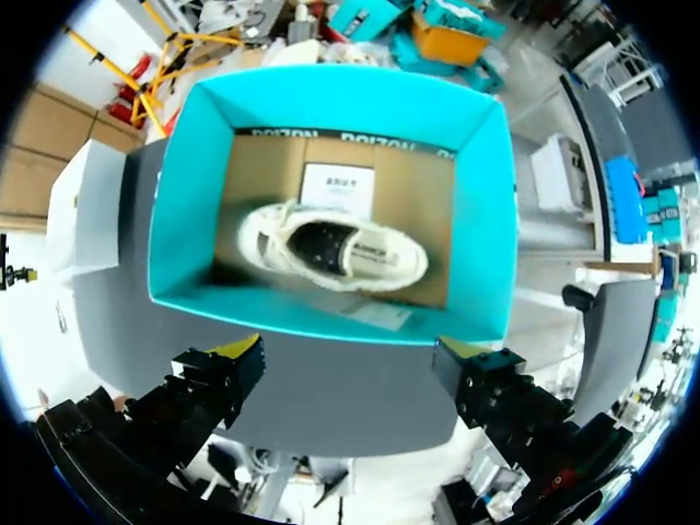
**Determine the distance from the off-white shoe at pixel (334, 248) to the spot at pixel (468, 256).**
18.3 cm

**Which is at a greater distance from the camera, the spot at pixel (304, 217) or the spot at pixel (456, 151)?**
the spot at pixel (456, 151)

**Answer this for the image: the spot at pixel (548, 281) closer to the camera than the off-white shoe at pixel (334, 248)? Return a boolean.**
false

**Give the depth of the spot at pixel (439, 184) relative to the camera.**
34.3 cm

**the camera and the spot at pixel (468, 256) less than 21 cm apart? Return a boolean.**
false

